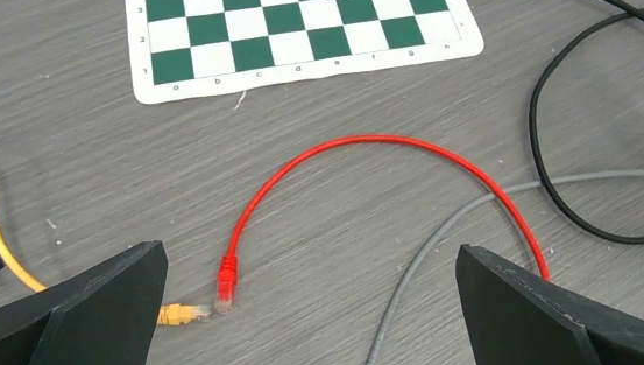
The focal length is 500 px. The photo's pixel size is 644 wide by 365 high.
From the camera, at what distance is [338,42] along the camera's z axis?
19.12 inches

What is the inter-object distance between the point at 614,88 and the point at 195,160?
399 millimetres

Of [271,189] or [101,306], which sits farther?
[271,189]

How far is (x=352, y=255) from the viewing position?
0.397 metres

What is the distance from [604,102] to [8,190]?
532 mm

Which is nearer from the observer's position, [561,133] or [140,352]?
[140,352]

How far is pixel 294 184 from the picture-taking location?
1.379 ft

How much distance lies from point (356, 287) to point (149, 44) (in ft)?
0.966

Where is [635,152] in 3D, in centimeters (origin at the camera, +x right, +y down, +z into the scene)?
(28.3, -2.7, 45.3)

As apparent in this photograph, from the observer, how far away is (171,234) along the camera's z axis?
0.395m

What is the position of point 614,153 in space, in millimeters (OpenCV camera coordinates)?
(263, -26, 452)

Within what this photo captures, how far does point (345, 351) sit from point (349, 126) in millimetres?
191

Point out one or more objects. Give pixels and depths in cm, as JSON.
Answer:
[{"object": "yellow plug", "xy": [181, 314], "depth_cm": 36.2}]

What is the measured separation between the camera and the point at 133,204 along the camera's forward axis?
0.404m

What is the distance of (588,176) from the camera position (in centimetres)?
43.2

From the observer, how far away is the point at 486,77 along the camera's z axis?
1.573 feet

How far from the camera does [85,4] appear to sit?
0.489 m

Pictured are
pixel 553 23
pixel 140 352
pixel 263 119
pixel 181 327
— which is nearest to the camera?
pixel 140 352
